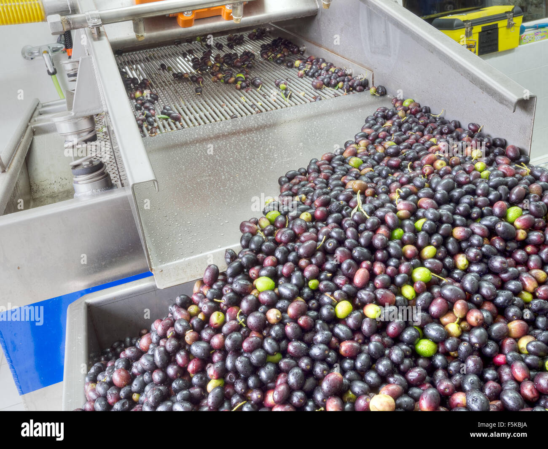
Seen from the camera, the yellow toolbox at <484, 28> lies at a depth of 2.1 metres.
The camera is separated from the spot at <365, 60> by 1.6 metres.
Depth-wise, of the spot at <315, 108> and the metal bracket at <87, 90>, the nearer is the metal bracket at <87, 90>.
By my estimate, the spot at <470, 193> is 1.1 metres from the camera.
The spot at <411, 283> is at a depth of 1.0 metres.
Going straight from the yellow toolbox at <484, 28> to the spot at <411, 283> covers 1.5 metres.
